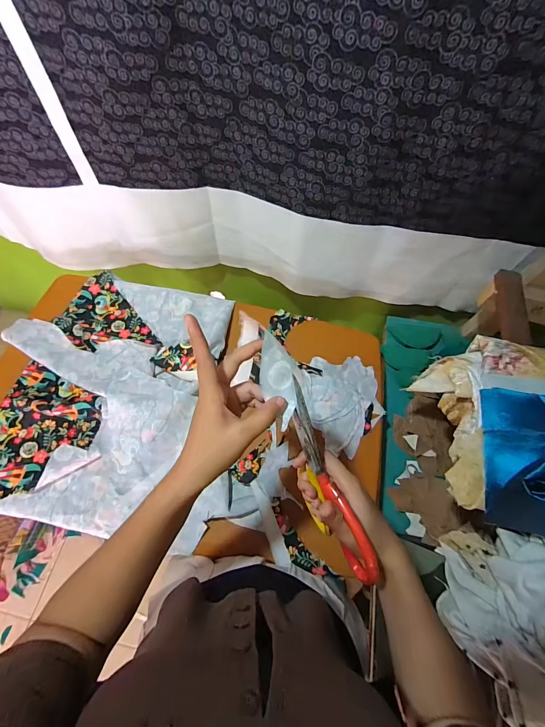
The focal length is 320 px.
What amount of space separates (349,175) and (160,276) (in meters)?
0.64

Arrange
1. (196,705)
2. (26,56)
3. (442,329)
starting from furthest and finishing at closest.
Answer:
(442,329)
(26,56)
(196,705)

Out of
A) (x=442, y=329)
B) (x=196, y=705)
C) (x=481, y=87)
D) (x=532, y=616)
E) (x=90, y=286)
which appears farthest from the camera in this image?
(x=442, y=329)

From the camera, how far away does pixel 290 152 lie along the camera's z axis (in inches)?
21.61

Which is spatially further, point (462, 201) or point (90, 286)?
point (90, 286)

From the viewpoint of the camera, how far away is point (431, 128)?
1.571 feet

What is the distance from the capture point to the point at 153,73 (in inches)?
18.90

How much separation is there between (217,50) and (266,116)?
0.10 m

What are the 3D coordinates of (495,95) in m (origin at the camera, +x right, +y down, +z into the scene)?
(0.298, -0.358, 0.434)

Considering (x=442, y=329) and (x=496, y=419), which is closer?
(x=496, y=419)

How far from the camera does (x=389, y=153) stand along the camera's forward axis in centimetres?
51.5

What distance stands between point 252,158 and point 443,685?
751 millimetres

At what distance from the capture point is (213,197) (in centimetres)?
69.1

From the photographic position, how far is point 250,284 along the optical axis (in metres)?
0.95

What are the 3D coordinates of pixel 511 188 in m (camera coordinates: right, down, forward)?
(0.399, -0.291, 0.542)

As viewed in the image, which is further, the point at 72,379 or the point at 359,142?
the point at 72,379

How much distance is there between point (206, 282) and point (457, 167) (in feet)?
2.29

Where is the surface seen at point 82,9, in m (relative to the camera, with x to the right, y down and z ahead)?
(-0.245, -0.456, 0.418)

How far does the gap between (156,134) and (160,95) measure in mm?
61

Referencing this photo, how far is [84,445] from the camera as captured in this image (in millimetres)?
574

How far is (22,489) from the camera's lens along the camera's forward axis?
53.7 centimetres

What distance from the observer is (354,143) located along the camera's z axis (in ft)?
1.67

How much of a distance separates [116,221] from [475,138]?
702 millimetres
